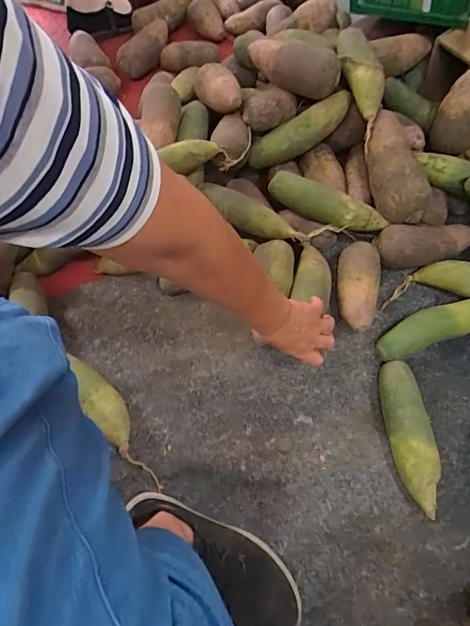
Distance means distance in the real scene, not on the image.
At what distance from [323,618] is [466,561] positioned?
191mm

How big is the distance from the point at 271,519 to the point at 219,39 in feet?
3.556

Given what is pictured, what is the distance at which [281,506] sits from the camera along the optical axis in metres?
0.549

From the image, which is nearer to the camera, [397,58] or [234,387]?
[234,387]

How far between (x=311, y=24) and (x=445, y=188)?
16.43 inches

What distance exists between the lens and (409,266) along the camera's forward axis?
0.677 m

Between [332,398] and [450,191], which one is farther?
[450,191]

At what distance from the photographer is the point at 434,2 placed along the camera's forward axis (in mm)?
716

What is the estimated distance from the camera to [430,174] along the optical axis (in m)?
0.687

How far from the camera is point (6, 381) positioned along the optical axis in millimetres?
261

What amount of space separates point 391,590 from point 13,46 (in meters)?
0.617

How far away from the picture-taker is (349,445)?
0.580 meters

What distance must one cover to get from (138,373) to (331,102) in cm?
57.1

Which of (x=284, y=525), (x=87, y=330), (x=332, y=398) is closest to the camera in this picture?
(x=284, y=525)

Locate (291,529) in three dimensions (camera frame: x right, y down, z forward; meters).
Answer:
(0.075, 0.286, 0.537)

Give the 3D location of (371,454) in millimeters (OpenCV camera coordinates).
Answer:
(192, 199, 571)

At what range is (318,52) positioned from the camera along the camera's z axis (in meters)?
0.658

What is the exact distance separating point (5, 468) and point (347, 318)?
1.651ft

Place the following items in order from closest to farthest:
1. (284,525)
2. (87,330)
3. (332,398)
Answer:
(284,525) → (332,398) → (87,330)

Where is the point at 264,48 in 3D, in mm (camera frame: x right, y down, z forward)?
(50, -450, 689)

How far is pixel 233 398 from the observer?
625mm

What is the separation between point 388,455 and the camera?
57.0cm
